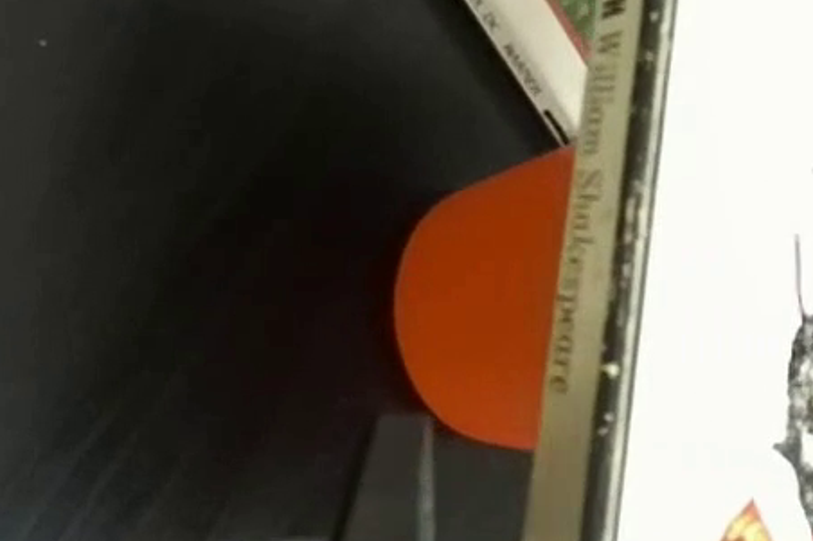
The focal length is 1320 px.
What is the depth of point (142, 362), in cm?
23.8
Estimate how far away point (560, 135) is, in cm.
31.7
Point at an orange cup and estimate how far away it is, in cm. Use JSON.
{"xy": [488, 236], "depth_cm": 25.7}
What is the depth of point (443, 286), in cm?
26.6
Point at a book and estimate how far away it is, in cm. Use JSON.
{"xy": [759, 511], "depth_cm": 20.1}
